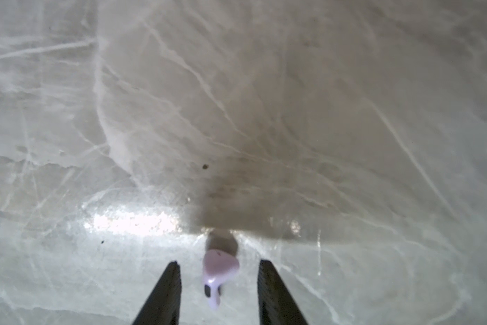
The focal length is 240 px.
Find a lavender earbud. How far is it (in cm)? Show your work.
Position in the image: (219, 263)
Edge pixels: (205, 292), (226, 253)
Apparent size = √((226 − 205)² + (292 − 253)²) = 44 px
Actual size ≈ 2.1 cm
Distance from the camera = focal length × actual size / apparent size = 240 × 2.1 / 44 = 11.5 cm
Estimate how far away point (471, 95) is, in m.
0.093
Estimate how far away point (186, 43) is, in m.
0.093
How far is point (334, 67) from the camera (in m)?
0.093
